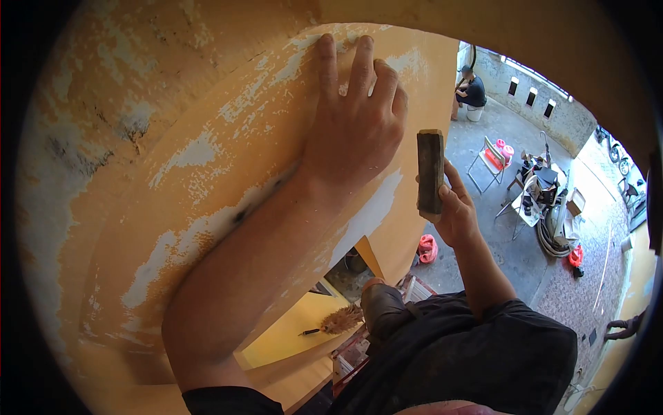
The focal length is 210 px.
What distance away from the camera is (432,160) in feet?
0.886

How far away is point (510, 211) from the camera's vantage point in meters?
2.297

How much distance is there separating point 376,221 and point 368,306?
415mm

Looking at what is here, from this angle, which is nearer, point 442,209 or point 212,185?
point 212,185

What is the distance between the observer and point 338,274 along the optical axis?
2.625m

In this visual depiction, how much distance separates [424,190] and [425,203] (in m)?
0.019

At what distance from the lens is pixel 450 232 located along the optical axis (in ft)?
1.021

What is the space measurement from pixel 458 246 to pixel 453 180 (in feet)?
0.365

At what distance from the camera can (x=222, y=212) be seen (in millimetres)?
164

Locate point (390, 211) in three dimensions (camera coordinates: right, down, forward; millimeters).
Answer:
(116, 22, 474)

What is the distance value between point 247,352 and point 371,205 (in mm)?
458

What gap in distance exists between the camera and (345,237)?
381 mm

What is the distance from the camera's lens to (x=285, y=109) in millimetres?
153

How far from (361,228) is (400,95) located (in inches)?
11.17

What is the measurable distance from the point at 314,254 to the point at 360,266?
2365mm

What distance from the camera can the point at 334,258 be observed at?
0.399 m

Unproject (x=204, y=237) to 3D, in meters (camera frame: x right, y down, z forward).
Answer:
(-0.121, 0.032, 0.161)

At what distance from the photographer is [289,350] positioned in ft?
1.819

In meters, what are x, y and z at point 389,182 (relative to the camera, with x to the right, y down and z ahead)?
(0.091, -0.036, 0.379)
